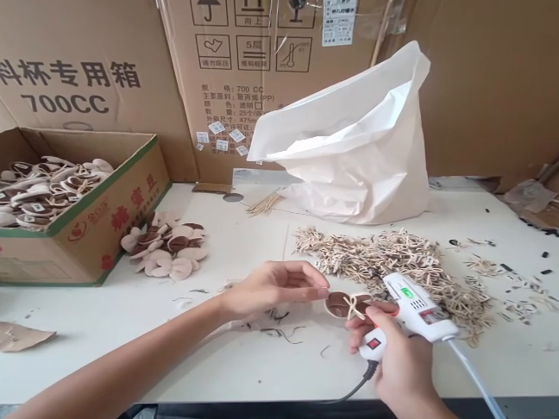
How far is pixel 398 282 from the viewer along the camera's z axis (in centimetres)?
35.0

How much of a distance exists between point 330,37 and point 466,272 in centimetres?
58.8

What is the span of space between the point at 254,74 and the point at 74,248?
0.50 meters

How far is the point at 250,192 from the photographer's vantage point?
0.70m

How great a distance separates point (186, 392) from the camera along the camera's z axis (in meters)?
0.29

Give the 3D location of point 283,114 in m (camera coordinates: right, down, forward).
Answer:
(0.008, -0.229, 0.525)

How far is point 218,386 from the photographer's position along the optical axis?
0.29m

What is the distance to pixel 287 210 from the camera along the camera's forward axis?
2.108 feet

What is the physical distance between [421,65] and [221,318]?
0.49 metres

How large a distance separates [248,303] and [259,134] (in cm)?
41.7

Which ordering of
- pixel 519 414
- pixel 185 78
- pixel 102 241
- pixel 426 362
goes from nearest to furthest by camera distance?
pixel 426 362 < pixel 102 241 < pixel 185 78 < pixel 519 414

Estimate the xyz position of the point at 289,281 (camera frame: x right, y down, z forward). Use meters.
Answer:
(0.014, 0.141, 0.390)

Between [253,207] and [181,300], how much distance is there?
319 mm

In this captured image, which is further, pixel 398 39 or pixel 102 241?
pixel 398 39

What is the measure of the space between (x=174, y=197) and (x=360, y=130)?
1.550 feet

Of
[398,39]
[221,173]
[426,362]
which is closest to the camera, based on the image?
[426,362]

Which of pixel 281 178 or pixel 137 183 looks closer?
pixel 137 183

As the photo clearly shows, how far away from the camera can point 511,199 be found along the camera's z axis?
2.392ft

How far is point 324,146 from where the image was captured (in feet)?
1.43

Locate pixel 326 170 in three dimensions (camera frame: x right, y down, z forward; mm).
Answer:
(88, -96, 533)

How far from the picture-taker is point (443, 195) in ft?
2.46

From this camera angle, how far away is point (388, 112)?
403mm

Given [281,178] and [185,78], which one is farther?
[281,178]
